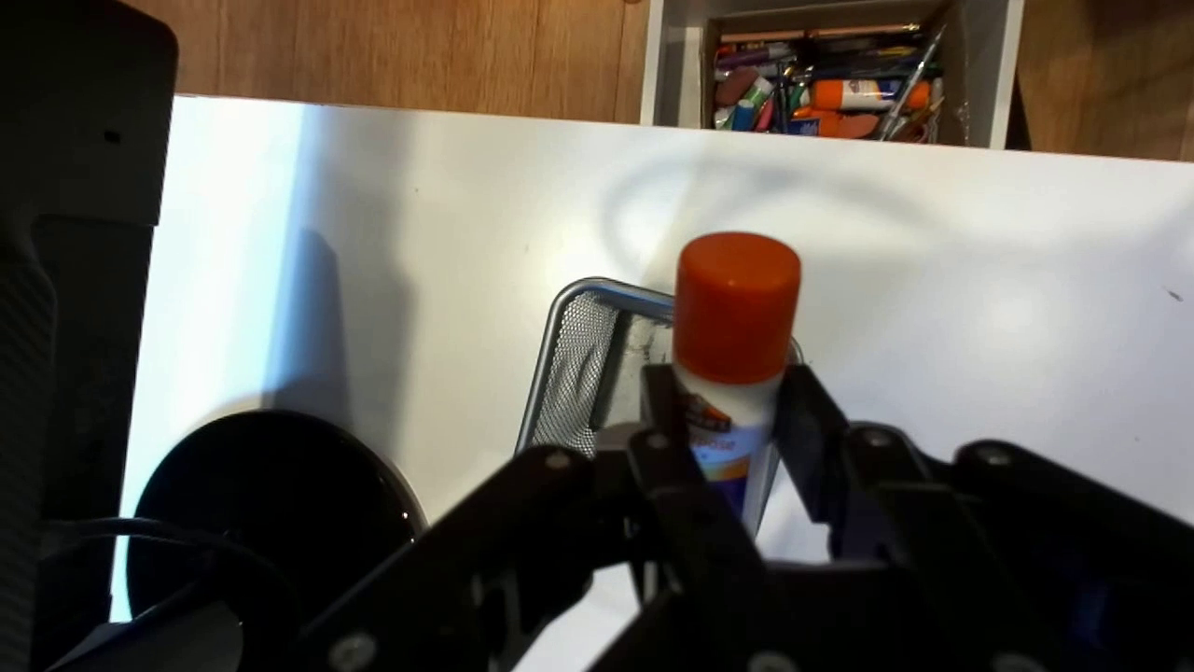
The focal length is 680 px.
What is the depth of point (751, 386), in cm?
14.5
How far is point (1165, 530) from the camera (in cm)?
10.0
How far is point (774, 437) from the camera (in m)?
0.168
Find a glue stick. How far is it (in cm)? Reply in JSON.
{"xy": [740, 267], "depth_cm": 13.7}
